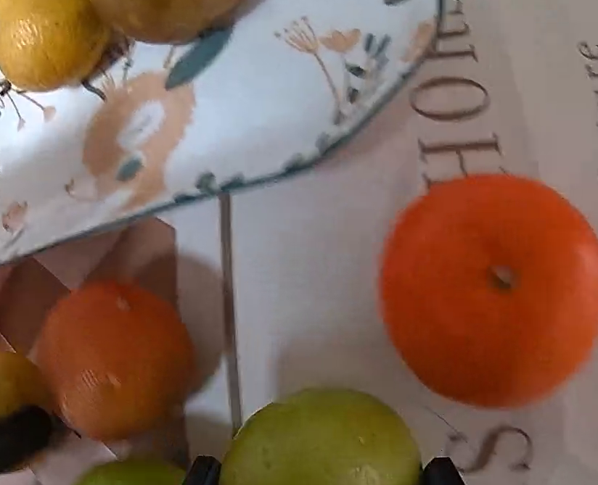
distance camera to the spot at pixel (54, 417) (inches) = 7
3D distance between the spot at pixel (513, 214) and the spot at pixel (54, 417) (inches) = 8
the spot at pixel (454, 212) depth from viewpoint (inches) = 4
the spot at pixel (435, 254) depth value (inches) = 4
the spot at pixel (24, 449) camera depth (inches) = 5
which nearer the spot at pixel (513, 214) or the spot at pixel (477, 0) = spot at pixel (513, 214)
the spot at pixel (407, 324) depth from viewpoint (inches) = 4
